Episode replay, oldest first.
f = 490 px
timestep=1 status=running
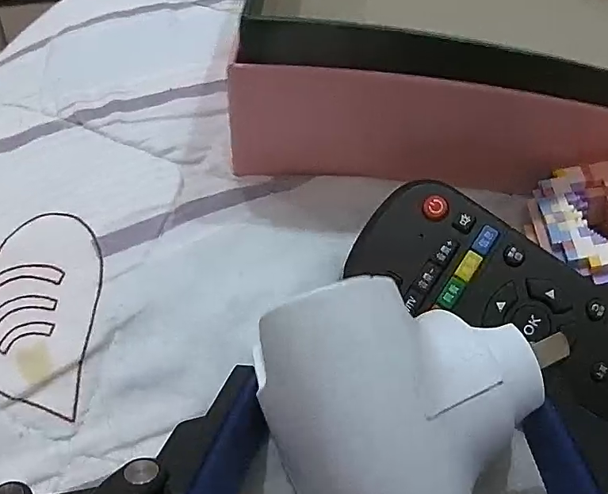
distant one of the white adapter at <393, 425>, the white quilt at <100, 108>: the white quilt
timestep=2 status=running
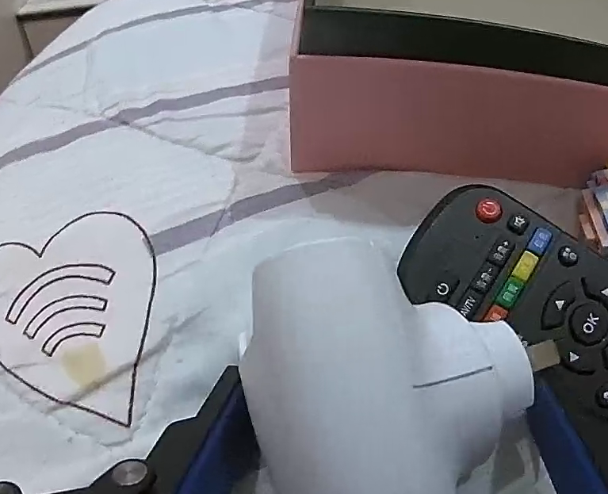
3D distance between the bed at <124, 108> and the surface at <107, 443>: 0.12 m
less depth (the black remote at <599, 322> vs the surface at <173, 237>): the black remote at <599, 322>
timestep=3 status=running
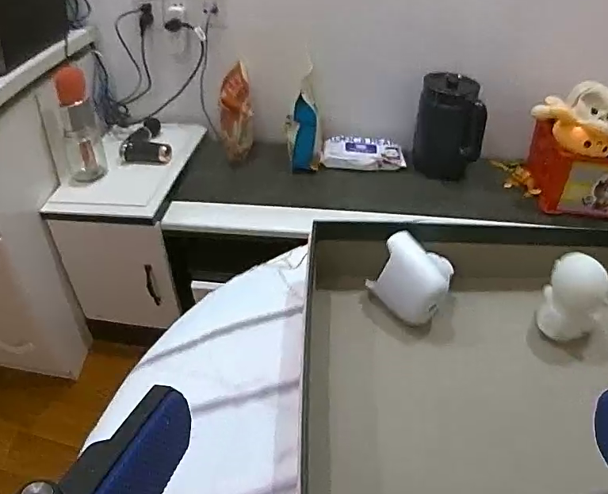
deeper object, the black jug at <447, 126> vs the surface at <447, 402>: the black jug at <447, 126>
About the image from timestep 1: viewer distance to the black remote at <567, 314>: 0.12 m
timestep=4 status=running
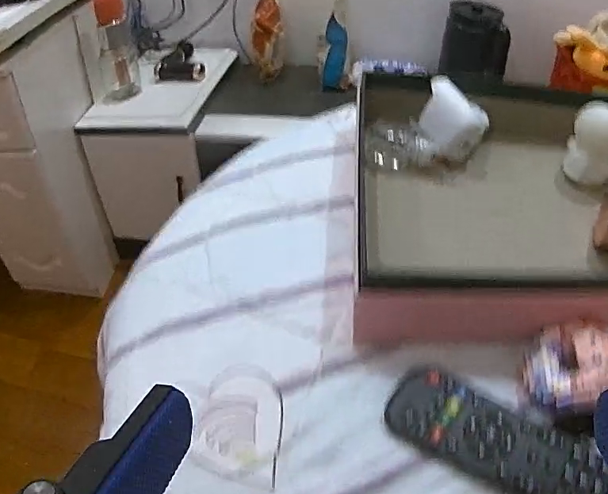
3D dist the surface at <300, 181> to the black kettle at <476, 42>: 0.82 m
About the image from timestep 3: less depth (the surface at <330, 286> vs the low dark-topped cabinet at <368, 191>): the surface at <330, 286>
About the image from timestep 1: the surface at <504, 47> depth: 0.12 m
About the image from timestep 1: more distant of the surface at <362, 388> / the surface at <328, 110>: the surface at <328, 110>
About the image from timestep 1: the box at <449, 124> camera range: 0.14 m
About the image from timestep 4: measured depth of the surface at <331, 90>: 1.12 m
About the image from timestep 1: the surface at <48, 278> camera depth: 0.13 m
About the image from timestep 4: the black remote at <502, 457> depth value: 0.21 m
